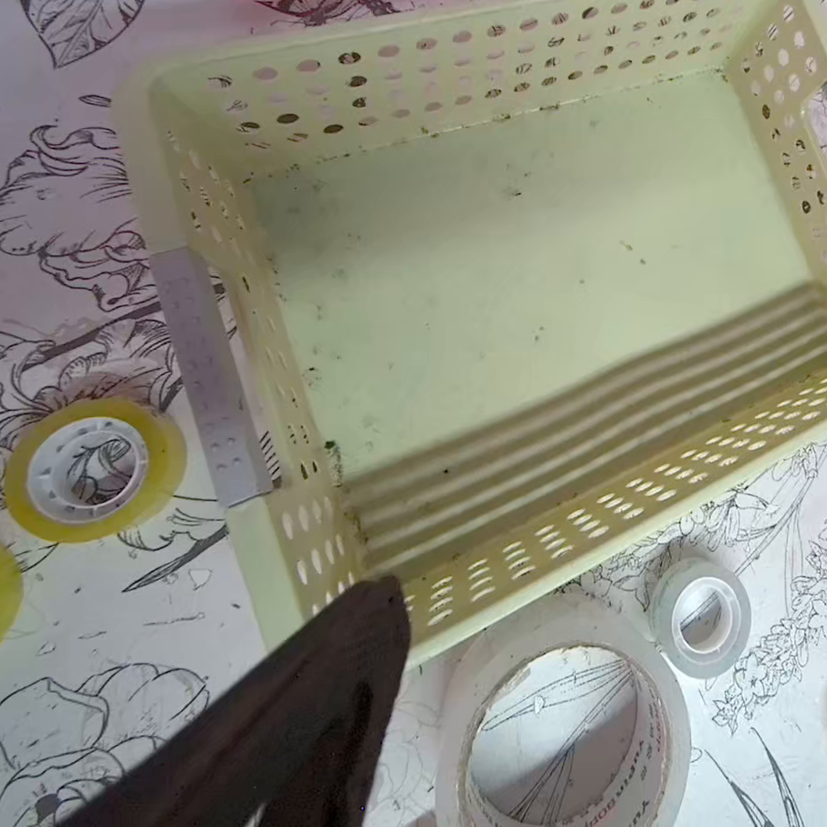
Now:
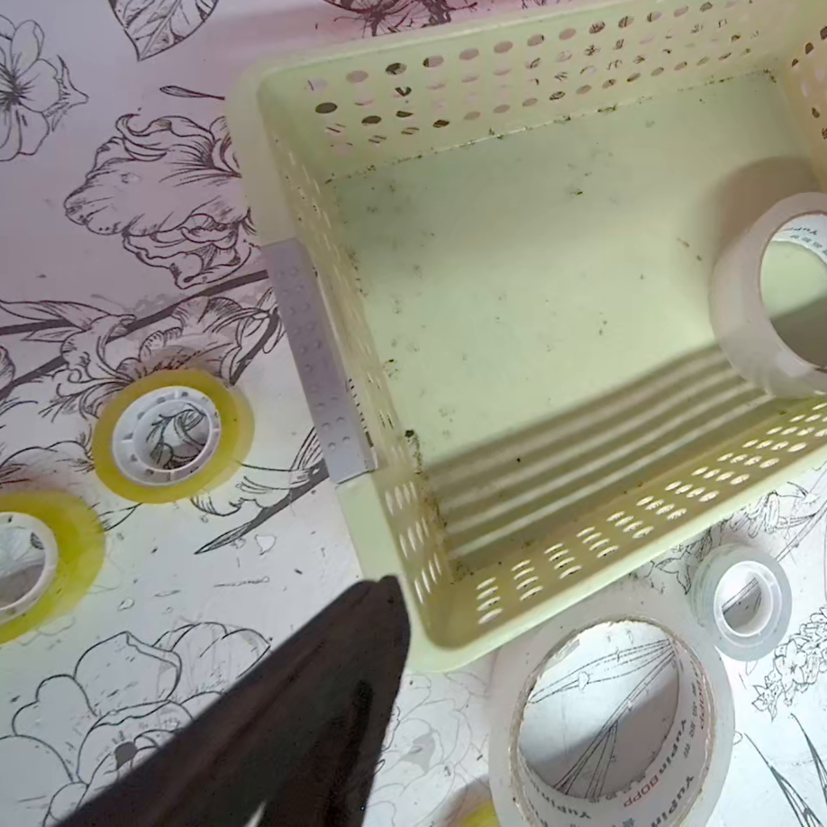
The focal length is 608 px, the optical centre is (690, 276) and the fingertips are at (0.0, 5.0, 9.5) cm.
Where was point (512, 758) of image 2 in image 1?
[460, 793]
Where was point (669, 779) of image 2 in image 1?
[626, 803]
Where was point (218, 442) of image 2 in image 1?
[145, 474]
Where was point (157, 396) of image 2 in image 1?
[78, 427]
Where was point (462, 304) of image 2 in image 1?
[390, 309]
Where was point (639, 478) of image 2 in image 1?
[574, 489]
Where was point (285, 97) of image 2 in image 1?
[185, 94]
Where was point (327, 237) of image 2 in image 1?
[237, 242]
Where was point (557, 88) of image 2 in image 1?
[492, 86]
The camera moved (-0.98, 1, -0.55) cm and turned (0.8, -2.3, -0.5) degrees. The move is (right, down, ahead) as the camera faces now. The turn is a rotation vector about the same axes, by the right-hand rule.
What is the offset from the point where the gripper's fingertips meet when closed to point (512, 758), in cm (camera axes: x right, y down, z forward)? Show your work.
Match in image 1: (460, 793)
Lens distortion: small
Corrected for the turn = (460, 793) rotated by (-0.8, 2.3, 0.5) degrees = (480, 798)
Shift in y = 798 - 758 = 40 px
Pixels from centre = 798 - 276 = 522 px
Depth = (focal length * move down - pixels from centre * move ahead) / shift = (608 * 1 - 522 * (-0.55)) / 40 = (608 - (-287.1)) / 40 = 895.1 / 40 = 22.4 cm
Right of the camera ≈ -6.5 cm
Down from the camera ≈ 16.7 cm
Offset = (right, down, depth) - fingertips = (-6.5, 16.7, 22.4) - (0.0, 5.0, 9.5) = (-6.5, 11.7, 12.9) cm
Would the fingertips close on that exact spot? no
